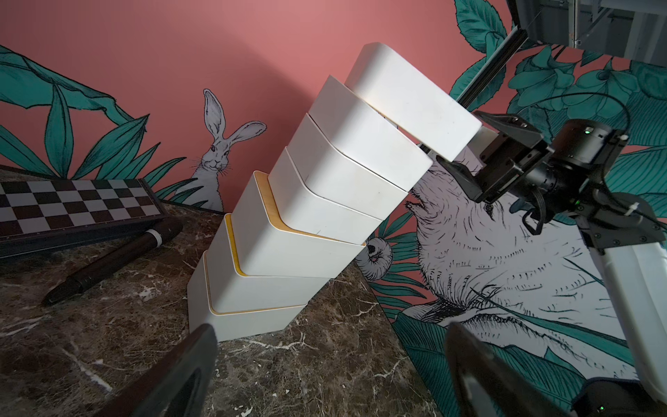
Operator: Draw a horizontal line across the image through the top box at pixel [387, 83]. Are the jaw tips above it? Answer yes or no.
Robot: No.
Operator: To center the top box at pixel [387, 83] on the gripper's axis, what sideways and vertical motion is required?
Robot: 6.8 cm right and 8.1 cm up.
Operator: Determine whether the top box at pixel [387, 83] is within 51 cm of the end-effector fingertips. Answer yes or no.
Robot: Yes.
